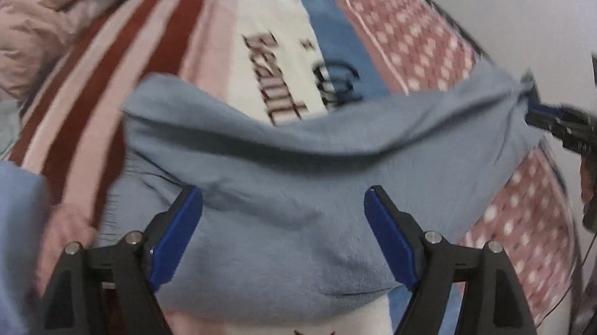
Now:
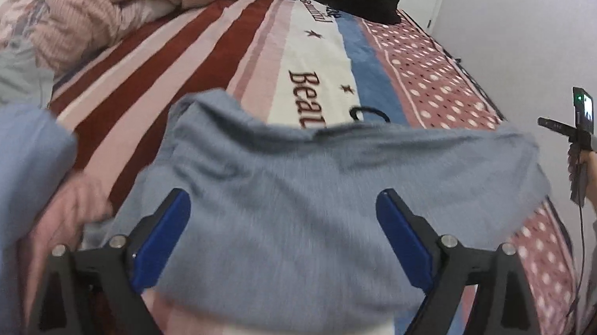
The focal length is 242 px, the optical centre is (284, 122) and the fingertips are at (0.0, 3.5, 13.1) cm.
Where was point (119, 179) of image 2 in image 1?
[97, 198]
